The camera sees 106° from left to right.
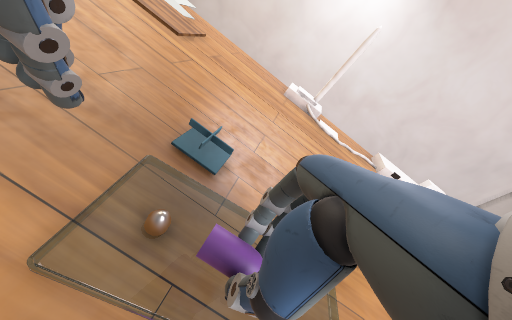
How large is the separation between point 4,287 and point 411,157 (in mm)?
2621

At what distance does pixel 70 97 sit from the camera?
0.575 feet

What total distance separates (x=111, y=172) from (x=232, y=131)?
0.313 metres

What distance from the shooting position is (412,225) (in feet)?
0.231

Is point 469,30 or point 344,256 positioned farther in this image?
point 469,30

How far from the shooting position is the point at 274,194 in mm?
228

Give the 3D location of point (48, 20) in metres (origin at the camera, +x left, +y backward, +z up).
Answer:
(0.133, -0.124, 0.090)

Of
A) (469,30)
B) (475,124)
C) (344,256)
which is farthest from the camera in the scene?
(475,124)

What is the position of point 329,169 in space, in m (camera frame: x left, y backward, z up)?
(-0.052, -0.138, -0.007)

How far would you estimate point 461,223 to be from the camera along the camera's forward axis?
0.064 meters

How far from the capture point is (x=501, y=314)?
47 millimetres

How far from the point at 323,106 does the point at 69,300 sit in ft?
7.031

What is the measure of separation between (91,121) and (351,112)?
2.101m

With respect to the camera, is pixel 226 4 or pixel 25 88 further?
pixel 226 4

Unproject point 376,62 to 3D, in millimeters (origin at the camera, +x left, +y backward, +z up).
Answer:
(-1059, -1701, 857)

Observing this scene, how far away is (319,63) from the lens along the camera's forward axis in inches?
72.01

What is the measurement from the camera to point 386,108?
6.101 ft

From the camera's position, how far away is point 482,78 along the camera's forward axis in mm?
1558

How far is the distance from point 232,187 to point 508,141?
2.646 metres

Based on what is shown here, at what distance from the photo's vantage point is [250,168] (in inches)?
19.23

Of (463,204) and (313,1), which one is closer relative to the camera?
(463,204)

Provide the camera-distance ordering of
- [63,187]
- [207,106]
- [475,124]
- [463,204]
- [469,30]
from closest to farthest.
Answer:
[463,204] < [63,187] < [207,106] < [469,30] < [475,124]

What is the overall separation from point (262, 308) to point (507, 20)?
2419mm
